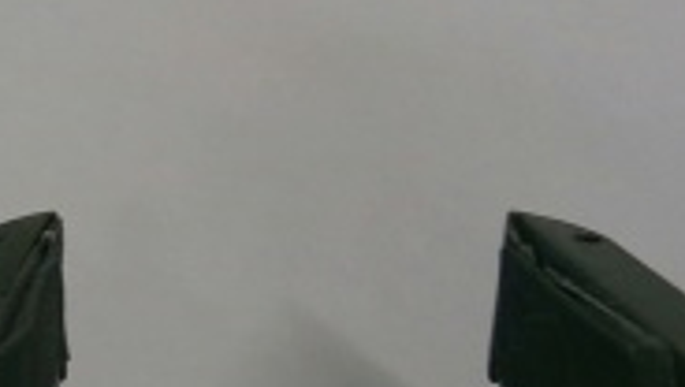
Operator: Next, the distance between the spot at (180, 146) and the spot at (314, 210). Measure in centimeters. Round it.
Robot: 3
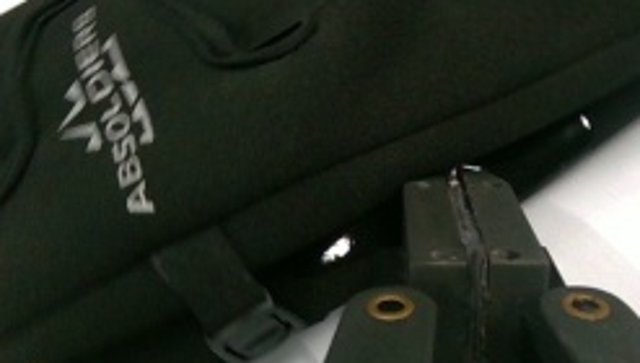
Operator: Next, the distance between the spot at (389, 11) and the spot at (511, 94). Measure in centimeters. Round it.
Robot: 3
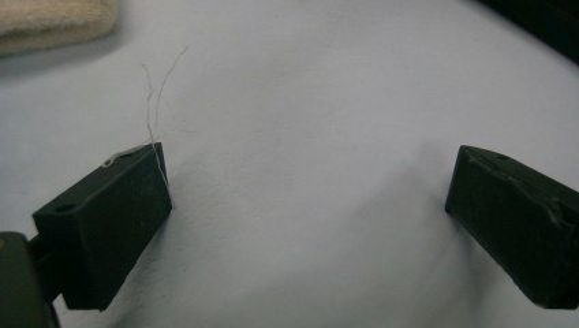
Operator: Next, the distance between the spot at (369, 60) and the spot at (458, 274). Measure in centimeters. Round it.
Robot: 9
